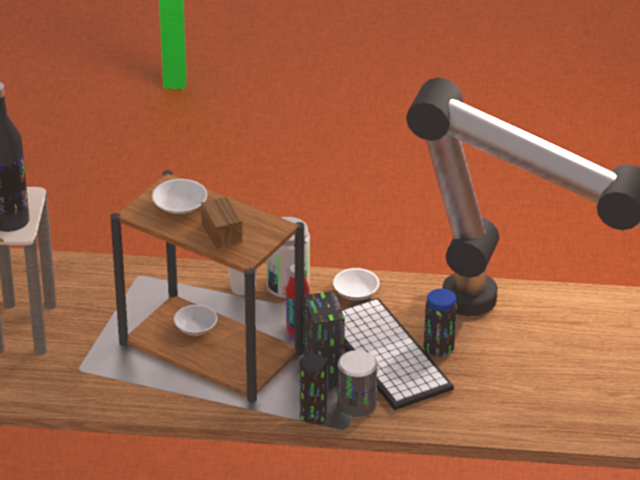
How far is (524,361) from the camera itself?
4.140 m

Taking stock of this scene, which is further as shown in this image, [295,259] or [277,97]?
[277,97]

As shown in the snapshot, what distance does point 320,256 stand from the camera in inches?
226.80

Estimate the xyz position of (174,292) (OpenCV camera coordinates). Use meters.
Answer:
(-0.292, 0.105, 4.267)

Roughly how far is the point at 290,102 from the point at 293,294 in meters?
2.277

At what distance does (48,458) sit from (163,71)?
162.9 cm

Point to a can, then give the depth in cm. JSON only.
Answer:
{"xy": [357, 384], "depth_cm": 395.1}

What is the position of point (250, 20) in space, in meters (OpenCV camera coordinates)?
(-0.220, -0.694, 6.728)

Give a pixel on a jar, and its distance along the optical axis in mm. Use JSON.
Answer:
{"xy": [440, 322], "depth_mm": 4092}

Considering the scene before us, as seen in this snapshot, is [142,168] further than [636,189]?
Yes

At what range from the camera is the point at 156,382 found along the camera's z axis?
408.4cm

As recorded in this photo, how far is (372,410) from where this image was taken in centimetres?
401.0

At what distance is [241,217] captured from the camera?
3987 millimetres

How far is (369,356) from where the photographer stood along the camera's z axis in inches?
156.65

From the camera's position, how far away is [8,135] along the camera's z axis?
388.5 cm

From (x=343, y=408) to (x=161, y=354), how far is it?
0.387 metres

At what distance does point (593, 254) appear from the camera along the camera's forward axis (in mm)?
5774

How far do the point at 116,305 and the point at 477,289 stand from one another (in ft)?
2.355
